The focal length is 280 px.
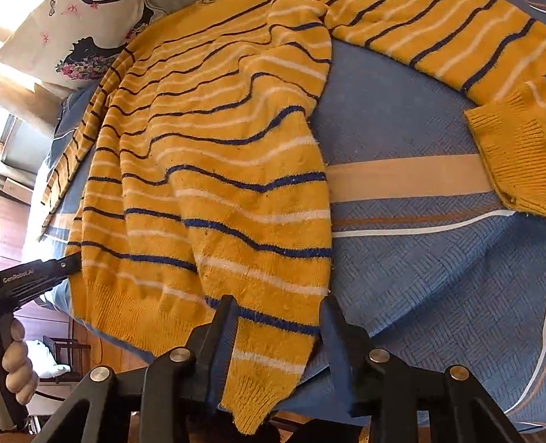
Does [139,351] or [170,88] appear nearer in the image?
[139,351]

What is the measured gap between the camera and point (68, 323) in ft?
4.902

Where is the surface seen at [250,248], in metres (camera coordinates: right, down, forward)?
(-0.013, 0.016, 0.157)

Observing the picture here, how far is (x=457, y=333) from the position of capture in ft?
0.345

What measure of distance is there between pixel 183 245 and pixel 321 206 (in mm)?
103

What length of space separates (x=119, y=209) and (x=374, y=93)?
0.250 m

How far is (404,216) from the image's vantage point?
0.137 metres

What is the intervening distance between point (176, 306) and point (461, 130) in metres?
0.221

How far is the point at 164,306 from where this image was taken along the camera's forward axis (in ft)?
0.597

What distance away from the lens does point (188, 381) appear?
67 millimetres

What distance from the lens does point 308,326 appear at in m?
0.132

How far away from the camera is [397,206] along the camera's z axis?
0.141m

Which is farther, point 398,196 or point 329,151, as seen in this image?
point 329,151

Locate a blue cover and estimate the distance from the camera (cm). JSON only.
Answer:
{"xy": [438, 272], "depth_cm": 11.1}

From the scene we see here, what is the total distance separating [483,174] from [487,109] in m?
0.043

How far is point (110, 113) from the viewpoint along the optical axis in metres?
0.315

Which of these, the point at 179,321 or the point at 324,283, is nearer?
the point at 324,283

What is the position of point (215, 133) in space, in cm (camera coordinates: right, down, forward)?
(-4.7, -7.1, 21.0)
